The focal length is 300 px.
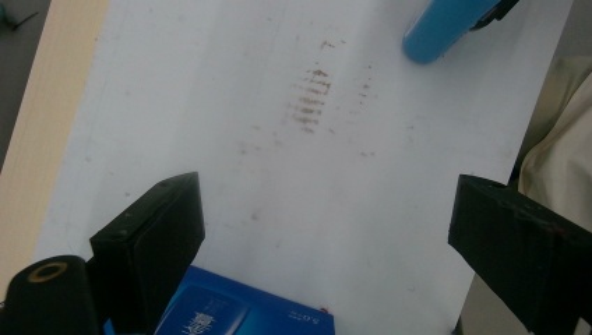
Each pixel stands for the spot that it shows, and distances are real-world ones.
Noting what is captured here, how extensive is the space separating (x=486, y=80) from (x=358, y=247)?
0.240 metres

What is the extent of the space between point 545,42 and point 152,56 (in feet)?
1.470

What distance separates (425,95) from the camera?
34.3 centimetres

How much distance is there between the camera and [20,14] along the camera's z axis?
102.5 centimetres

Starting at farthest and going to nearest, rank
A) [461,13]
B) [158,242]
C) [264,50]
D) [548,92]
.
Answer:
[548,92] > [264,50] > [461,13] > [158,242]

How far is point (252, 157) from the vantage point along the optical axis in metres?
0.353

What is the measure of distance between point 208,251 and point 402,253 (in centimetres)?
22.8

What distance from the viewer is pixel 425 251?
35.1 centimetres

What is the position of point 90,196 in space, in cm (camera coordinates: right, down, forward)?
(-25.2, 3.4, 36.8)

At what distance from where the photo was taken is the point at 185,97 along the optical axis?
1.169ft

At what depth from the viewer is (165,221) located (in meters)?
0.072

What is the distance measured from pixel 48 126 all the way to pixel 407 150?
17.30 inches

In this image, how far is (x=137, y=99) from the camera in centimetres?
36.0

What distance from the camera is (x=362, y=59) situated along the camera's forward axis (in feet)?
1.127

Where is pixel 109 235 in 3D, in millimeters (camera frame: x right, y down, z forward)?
(-38, 14, 60)

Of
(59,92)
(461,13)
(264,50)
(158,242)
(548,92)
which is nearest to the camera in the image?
(158,242)

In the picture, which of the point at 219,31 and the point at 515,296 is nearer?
the point at 515,296

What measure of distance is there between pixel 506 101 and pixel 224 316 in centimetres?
37.7

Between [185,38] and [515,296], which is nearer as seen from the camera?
[515,296]

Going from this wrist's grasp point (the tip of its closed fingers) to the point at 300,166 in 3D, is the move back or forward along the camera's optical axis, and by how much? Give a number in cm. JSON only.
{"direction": "forward", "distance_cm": 23.7}

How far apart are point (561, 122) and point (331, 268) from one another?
411mm

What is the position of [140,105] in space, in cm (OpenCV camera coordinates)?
(-18.6, -7.5, 36.0)

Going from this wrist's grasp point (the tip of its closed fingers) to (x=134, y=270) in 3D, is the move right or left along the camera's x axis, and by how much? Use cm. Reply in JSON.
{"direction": "left", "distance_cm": 4.2}

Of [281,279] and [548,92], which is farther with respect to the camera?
[548,92]

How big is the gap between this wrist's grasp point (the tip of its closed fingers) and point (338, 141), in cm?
24.0

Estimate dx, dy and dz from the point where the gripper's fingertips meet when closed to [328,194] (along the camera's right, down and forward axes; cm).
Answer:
(2.8, 2.3, 23.7)

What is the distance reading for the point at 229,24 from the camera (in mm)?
350
